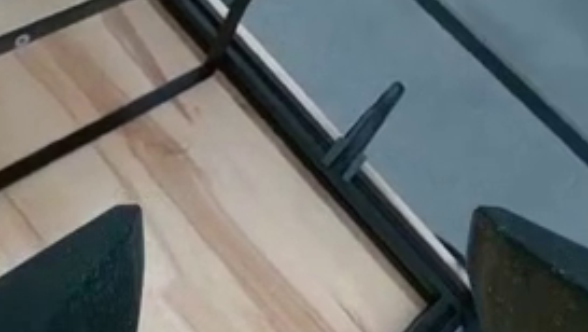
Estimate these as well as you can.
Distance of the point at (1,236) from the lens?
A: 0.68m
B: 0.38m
B
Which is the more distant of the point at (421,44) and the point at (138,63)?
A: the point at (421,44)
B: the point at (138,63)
A
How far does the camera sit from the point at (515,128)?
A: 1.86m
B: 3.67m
A
